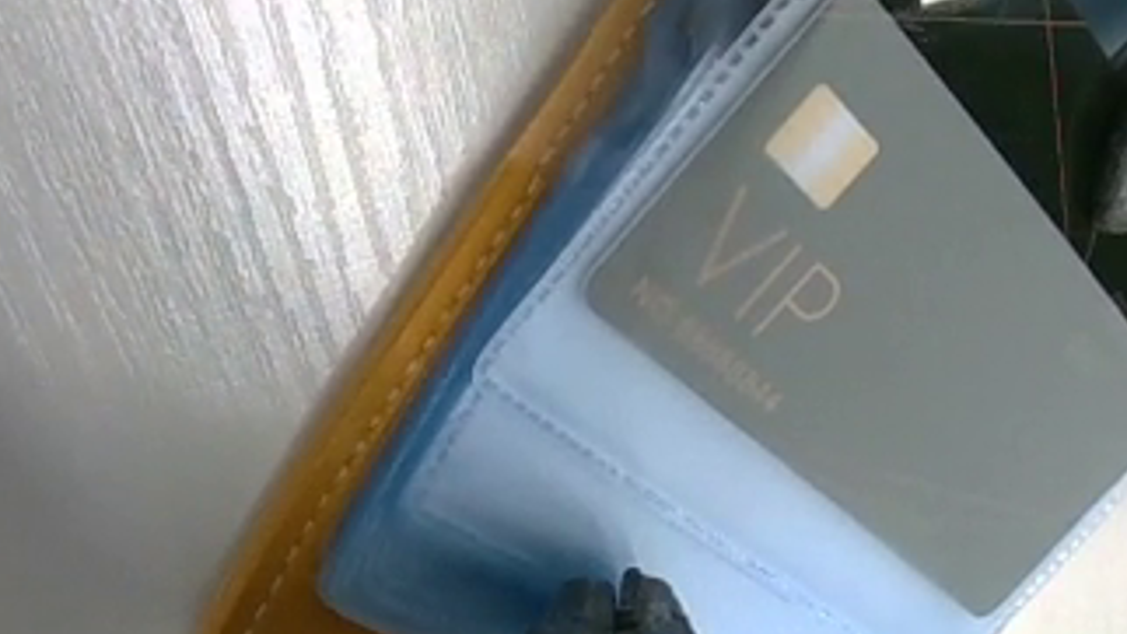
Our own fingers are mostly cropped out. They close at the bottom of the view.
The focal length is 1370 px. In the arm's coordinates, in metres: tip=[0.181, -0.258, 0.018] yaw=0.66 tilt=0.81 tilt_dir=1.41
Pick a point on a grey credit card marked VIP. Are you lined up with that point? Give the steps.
Grey credit card marked VIP: at (848, 274)
Spot straight below the gripper: (569, 584)
Gap right in the image ≈ 0.023 m
Gap up in the image ≈ 0.036 m
Image right, in the arm's axes = (cos(yaw), sin(yaw)) = (cos(0.66), sin(0.66)) = (0.790, 0.613)
Image up, in the arm's axes = (-sin(yaw), cos(yaw)) = (-0.613, 0.790)
Move = gap right × image right + gap up × image up = 0.023 × (0.790, 0.613) + 0.036 × (-0.613, 0.790) = (-0.004, 0.043) m
Goal = tip + move = (0.181, -0.258) + (-0.004, 0.043) = (0.177, -0.215) m
Distance to move = √((-0.004)² + 0.043²) = 0.043 m
Lined up (within 0.02 m)? 0.043 ≥ 0.02, so no
